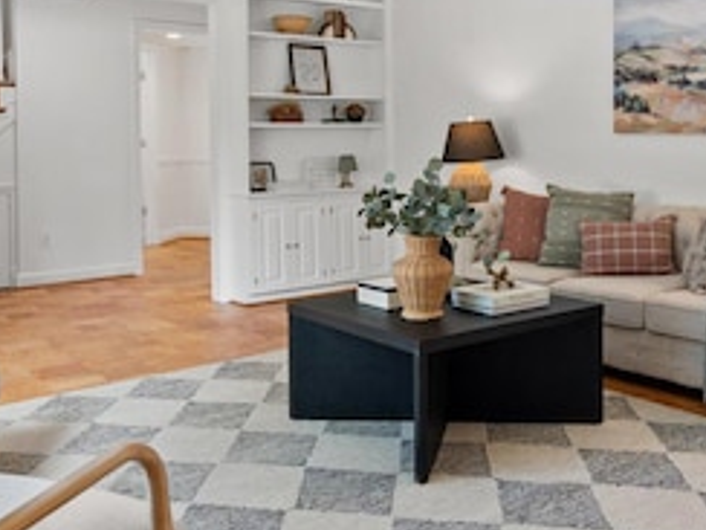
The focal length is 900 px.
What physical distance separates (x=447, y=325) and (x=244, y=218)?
3334mm

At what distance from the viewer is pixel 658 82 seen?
183 inches

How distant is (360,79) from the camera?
6.94m

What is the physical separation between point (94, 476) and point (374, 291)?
1981 mm

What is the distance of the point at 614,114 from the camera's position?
195 inches

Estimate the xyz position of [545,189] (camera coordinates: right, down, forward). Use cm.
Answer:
(122, -48, 554)

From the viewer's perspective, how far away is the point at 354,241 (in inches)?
270

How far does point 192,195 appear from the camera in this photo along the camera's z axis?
33.5 ft

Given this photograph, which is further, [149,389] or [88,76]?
[88,76]

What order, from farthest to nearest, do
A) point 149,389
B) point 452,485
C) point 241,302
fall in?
1. point 241,302
2. point 149,389
3. point 452,485

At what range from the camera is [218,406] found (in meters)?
3.97

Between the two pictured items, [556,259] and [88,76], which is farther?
[88,76]

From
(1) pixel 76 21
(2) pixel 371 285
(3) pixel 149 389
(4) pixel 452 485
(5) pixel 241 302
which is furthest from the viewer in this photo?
(1) pixel 76 21

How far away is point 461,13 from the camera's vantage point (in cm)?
607

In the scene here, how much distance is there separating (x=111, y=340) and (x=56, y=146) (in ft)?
9.24

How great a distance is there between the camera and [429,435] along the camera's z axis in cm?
305

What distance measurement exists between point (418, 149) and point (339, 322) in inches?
140

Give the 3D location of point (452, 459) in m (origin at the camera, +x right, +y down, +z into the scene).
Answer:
(0.36, 0.66, 3.23)

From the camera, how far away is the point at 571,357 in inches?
137

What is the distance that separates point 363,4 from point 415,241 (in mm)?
3943

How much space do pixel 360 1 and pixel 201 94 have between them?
12.4 feet

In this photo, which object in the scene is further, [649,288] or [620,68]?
[620,68]

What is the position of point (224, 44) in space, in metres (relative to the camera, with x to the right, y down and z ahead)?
(-0.87, -1.54, 6.28)
